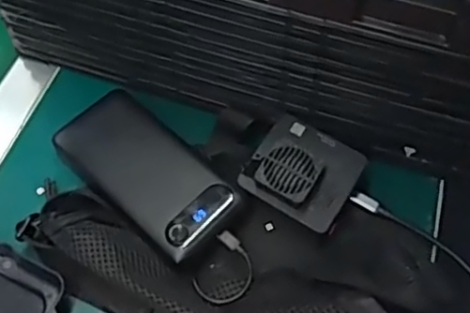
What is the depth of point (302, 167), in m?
0.451
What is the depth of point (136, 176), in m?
0.465
